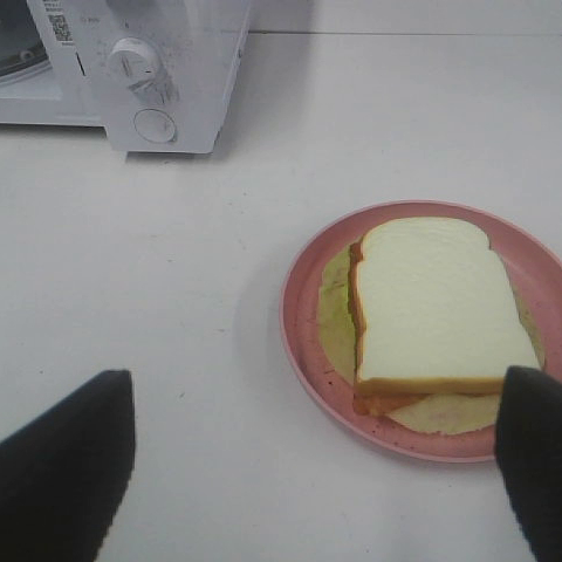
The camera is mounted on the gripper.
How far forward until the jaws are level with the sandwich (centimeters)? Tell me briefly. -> Roughly 23.6 cm ahead of the tips.
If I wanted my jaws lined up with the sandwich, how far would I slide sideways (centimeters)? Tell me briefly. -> Around 8.4 cm to the right.
